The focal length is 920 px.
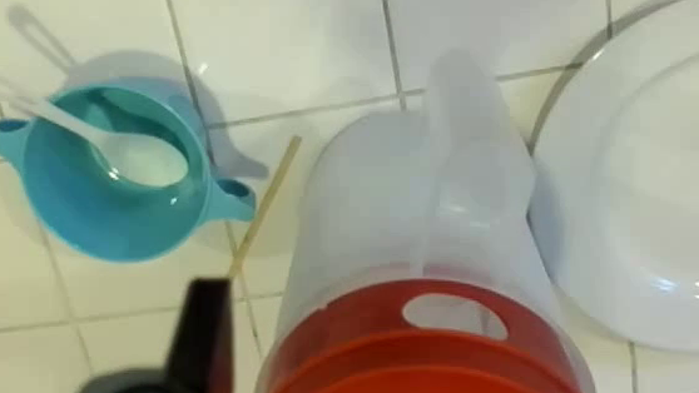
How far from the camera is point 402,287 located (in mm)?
312

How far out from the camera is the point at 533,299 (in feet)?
1.077

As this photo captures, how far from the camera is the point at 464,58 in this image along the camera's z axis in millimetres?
488

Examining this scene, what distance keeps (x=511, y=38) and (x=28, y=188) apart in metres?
0.260

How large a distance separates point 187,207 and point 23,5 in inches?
5.47

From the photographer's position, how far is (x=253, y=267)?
21.45 inches

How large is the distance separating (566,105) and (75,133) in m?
0.257

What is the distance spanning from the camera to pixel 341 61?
1.615 ft

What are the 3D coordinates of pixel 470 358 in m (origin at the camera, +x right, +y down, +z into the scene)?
(0.036, 0.049, 0.276)

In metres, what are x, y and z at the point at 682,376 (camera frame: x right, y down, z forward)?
(0.202, 0.110, 0.566)

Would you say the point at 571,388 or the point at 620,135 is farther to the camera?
the point at 620,135

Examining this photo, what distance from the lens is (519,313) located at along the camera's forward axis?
0.310m

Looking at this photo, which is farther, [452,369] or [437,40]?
[437,40]

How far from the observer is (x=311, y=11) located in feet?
1.581

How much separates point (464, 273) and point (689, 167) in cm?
23.3

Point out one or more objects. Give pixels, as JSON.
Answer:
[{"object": "jug handle", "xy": [466, 144]}]

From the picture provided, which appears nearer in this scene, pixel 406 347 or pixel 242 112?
pixel 406 347

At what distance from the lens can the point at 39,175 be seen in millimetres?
465
